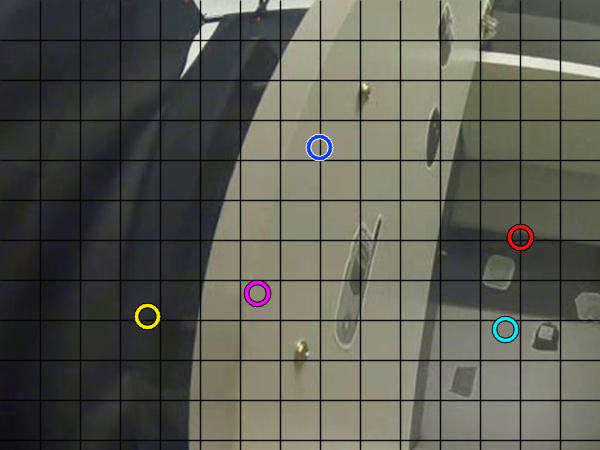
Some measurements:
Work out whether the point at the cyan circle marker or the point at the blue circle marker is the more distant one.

My answer is the point at the cyan circle marker.

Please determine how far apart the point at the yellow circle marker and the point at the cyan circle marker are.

Roughly 694 mm in a straight line.

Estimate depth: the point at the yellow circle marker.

Estimated at 915 mm.

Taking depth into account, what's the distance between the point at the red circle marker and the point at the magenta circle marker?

I'd say 537 mm.

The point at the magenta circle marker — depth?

Close to 118 mm.

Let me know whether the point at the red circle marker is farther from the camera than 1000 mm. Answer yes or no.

No

